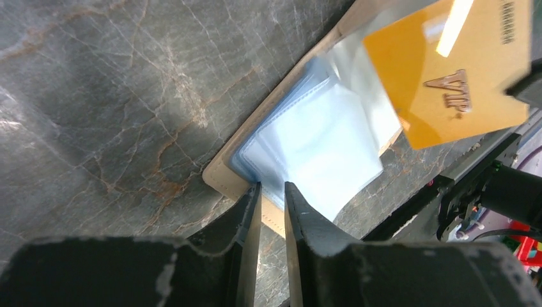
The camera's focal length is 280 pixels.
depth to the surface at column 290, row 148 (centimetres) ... 14.3
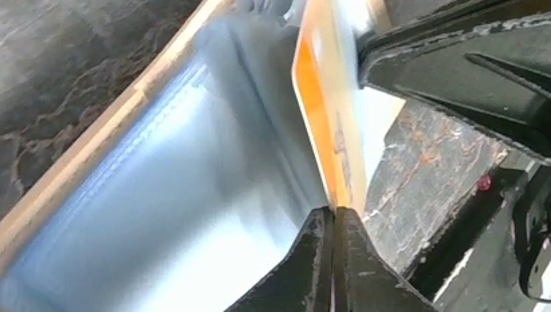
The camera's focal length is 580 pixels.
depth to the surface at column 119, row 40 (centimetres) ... 14.1
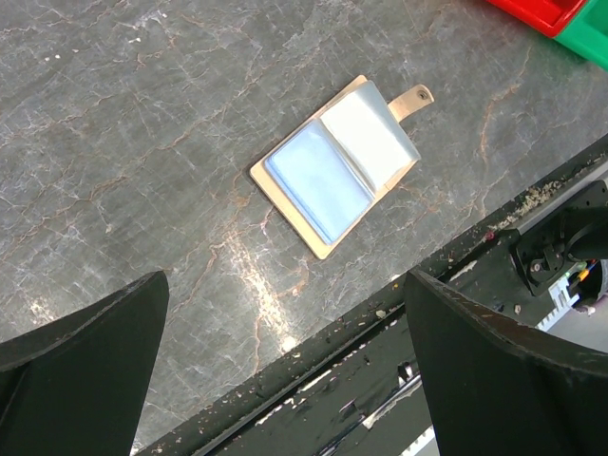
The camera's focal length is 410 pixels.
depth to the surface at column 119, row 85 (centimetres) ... 31.2
